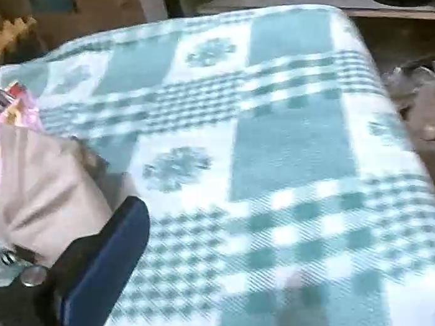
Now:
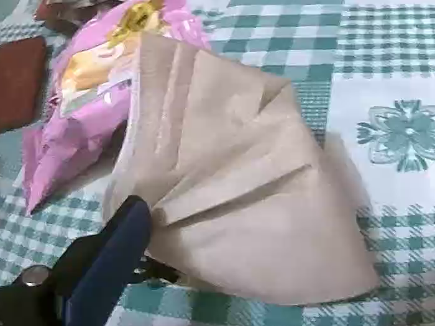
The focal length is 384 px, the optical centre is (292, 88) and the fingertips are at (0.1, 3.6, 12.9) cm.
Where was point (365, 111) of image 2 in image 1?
[153, 158]
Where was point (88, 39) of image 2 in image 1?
out of view
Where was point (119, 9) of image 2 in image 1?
[5, 111]
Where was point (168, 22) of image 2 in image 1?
[24, 118]
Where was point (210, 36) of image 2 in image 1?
[74, 121]
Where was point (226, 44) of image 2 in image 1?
[83, 125]
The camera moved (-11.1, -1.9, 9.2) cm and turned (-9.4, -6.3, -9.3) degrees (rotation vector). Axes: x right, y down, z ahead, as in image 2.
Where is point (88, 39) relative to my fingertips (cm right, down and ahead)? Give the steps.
Same point in image 1: out of view, so can't triangulate
Depth ≈ 16.8 cm
Right of the camera ≈ -10.0 cm
Down from the camera ≈ -2.4 cm
From the fingertips = (right, down, depth) - fingertips = (-10.0, -2.4, 16.8) - (0.1, 3.6, 12.9) = (-10.1, -6.0, 3.9) cm
Between the fingers? no
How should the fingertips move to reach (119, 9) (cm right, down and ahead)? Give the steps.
Same point in image 1: (5, 111)
Lens distortion: too large to triangulate
Depth ≈ 16.9 cm
Right of the camera ≈ -8.4 cm
Down from the camera ≈ -3.8 cm
From the fingertips = (right, down, depth) - fingertips = (-8.4, -3.8, 16.9) - (0.1, 3.6, 12.9) = (-8.5, -7.4, 4.0) cm
Between the fingers? no
